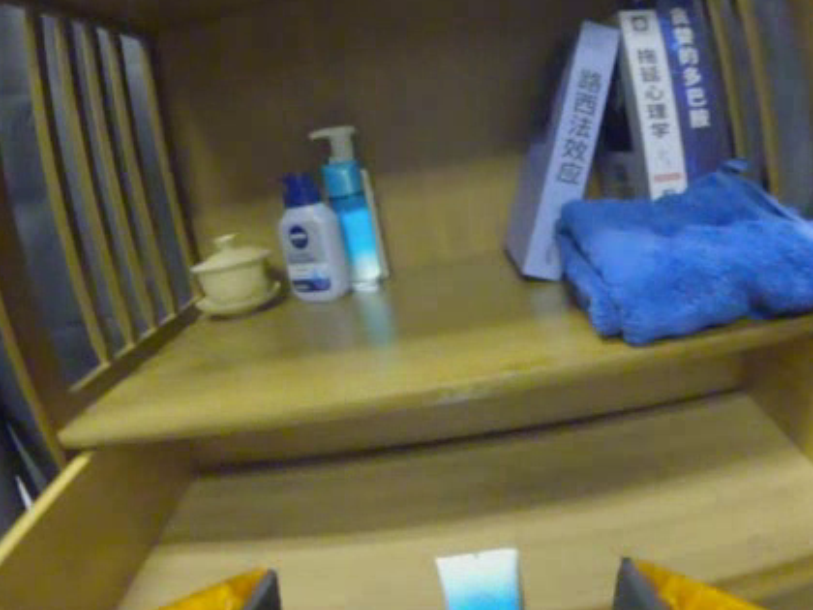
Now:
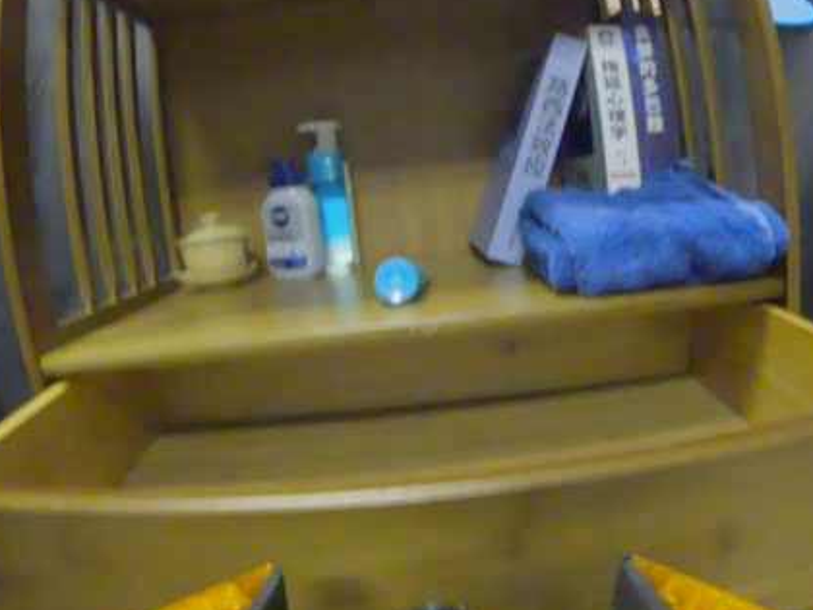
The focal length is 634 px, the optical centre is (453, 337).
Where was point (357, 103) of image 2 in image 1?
[372, 101]
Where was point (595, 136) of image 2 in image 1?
[633, 132]
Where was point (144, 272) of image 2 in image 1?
[160, 305]
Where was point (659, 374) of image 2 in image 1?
[709, 393]
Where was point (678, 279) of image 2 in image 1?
[735, 318]
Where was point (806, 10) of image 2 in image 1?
out of view
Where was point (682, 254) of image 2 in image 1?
[739, 294]
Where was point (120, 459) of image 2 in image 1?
[155, 513]
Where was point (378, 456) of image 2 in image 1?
[419, 503]
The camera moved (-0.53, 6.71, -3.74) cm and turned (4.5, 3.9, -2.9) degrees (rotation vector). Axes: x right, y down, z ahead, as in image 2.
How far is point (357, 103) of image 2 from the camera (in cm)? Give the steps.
Match in image 1: (372, 101)
Lens distortion: too large to triangulate
Estimated depth ≈ 68.5 cm
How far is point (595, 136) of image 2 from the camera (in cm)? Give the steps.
Match in image 1: (633, 132)
Lens distortion: too large to triangulate
Estimated depth ≈ 57.4 cm
